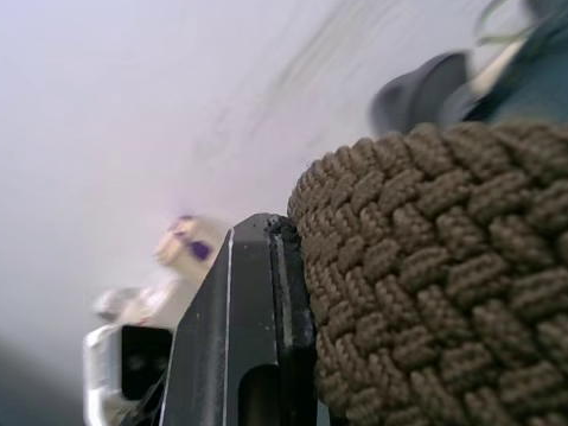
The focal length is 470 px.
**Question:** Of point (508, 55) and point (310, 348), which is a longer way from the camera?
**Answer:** point (508, 55)

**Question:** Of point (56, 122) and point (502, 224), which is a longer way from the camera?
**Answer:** point (56, 122)

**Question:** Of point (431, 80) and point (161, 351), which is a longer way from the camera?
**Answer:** point (431, 80)

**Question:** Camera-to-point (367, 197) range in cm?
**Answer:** approximately 6.4cm

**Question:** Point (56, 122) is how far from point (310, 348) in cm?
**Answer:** approximately 81.3cm

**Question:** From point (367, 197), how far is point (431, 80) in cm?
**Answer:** approximately 49.0cm

